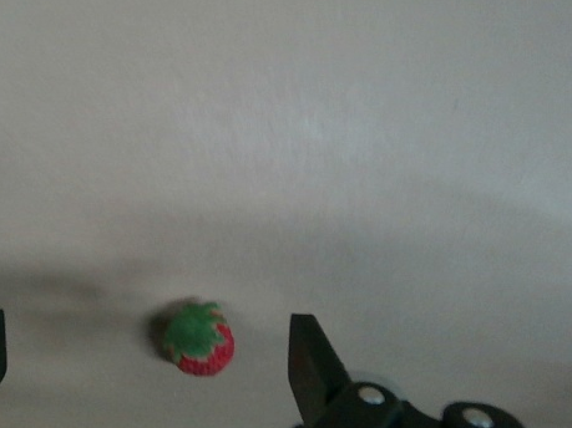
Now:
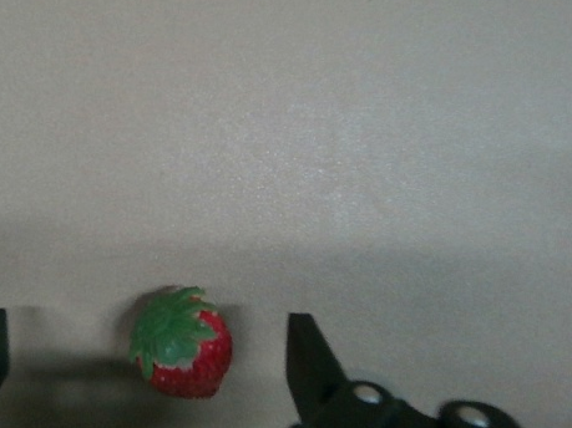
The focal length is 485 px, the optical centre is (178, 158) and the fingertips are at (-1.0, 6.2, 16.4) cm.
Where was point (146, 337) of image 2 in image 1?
[177, 336]
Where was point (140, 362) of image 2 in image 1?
[171, 352]
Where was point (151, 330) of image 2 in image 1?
[182, 332]
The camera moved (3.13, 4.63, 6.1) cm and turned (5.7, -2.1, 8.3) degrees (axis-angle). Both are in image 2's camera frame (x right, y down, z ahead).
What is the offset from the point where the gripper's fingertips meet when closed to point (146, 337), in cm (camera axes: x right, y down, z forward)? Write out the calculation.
Match in image 1: (177, 336)
Lens distortion: small
Without the rotation = (177, 336) rotated by (-5.7, 2.1, -8.3) degrees = (226, 390)
Disparity in x = 226 - 146 = 80 px
Pixels from centre = 226 - 178 = 48 px
Depth = (focal length × move right - pixels from centre × move ahead) / disparity = (485 × 3.13 - 48 × 6.1) / 80 = (1518.05 - 292.8) / 80 = 1225.25 / 80 = 15.3 cm
Right of the camera = (x - centre x) × depth / focal length = (146 - 178) × 15.3 / 485 = -1.0 cm
Down from the camera = (y - centre y) × depth / focal length = (337 - 158) × 15.3 / 485 = 5.6 cm
Offset = (right, down, depth) - fingertips = (-1.0, 5.6, 15.3) - (-1.0, 6.2, 16.4) = (0.0, -0.6, -1.1) cm
Would closing now pinch that exact spot? yes
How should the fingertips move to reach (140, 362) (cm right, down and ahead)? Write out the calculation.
Match in image 1: (171, 352)
Lens distortion: small
Without the rotation = (171, 352) rotated by (-5.7, 2.1, -8.3) degrees = (222, 408)
Disparity in x = 222 - 140 = 82 px
Pixels from centre = 222 - 178 = 44 px
Depth = (focal length × move right - pixels from centre × move ahead) / disparity = (485 × 3.13 - 44 × 6.1) / 82 = (1518.05 - 268.4) / 82 = 1249.65 / 82 = 15.2 cm
Right of the camera = (x - centre x) × depth / focal length = (140 - 178) × 15.2 / 485 = -1.2 cm
Down from the camera = (y - centre y) × depth / focal length = (362 - 158) × 15.2 / 485 = 6.4 cm
Offset = (right, down, depth) - fingertips = (-1.2, 6.4, 15.2) - (-1.0, 6.2, 16.4) = (-0.2, 0.2, -1.2) cm
Would closing now pinch that exact spot? yes
